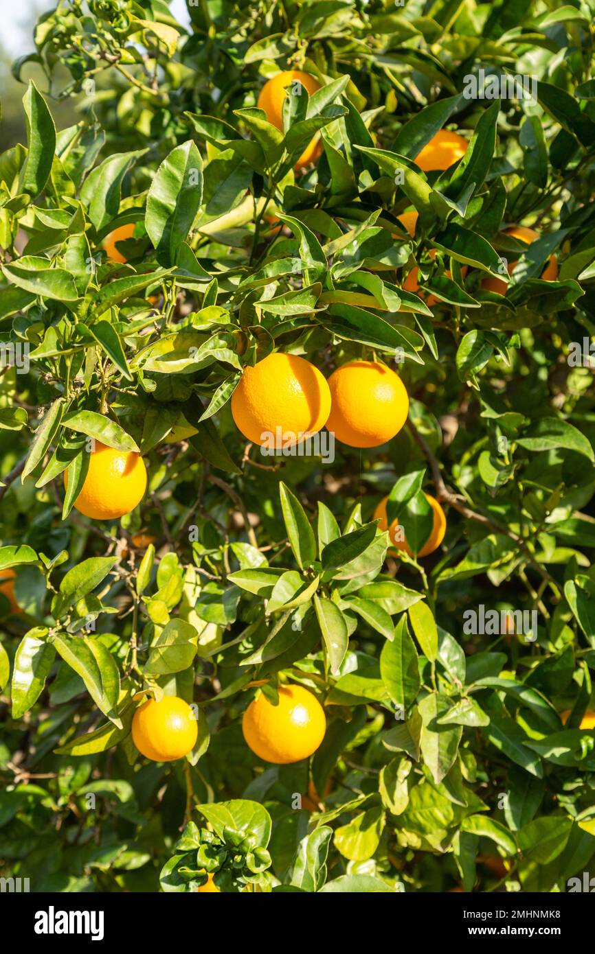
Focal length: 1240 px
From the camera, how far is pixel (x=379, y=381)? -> roughly 895 mm
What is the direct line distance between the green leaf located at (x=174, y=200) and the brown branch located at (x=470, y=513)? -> roughly 375 mm
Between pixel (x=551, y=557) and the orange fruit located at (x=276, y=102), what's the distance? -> roughly 448 mm
